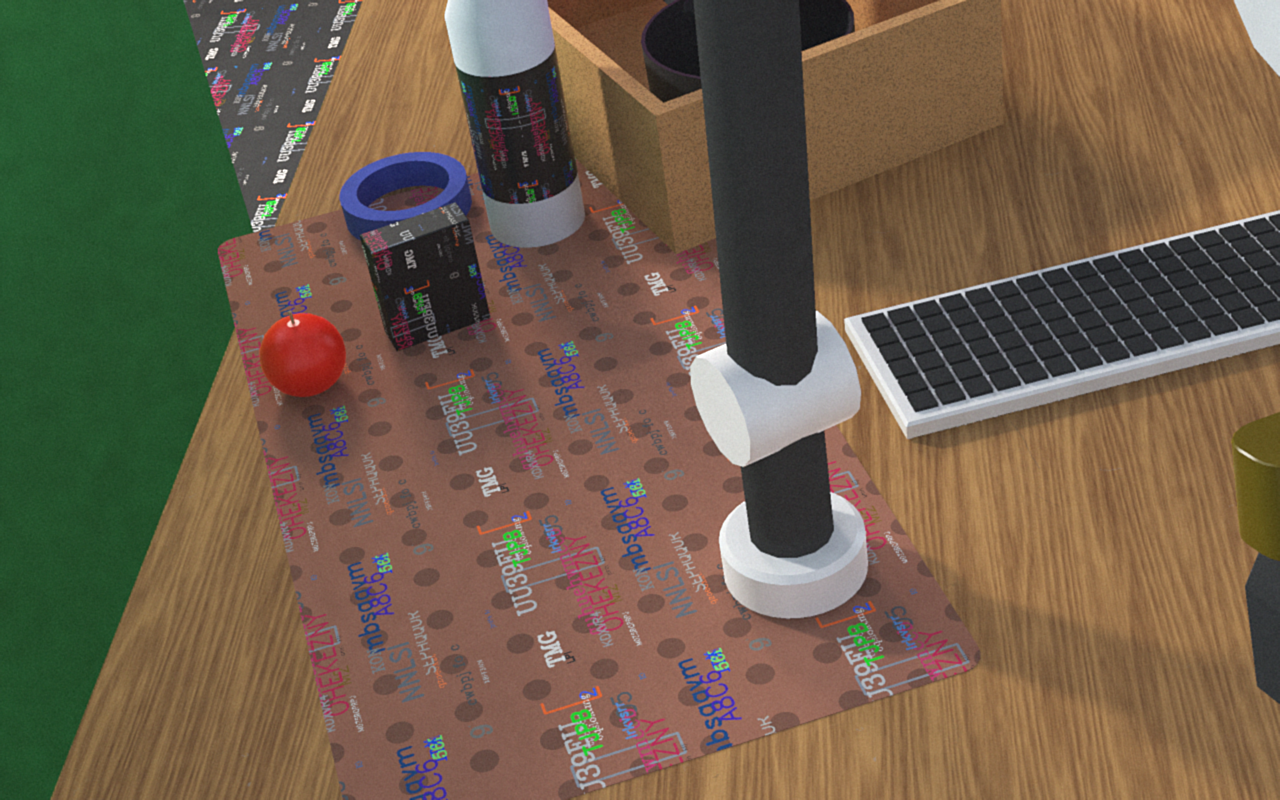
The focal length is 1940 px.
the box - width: 0.08 meters
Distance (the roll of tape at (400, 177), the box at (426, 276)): 0.23 meters
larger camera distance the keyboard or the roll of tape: the roll of tape
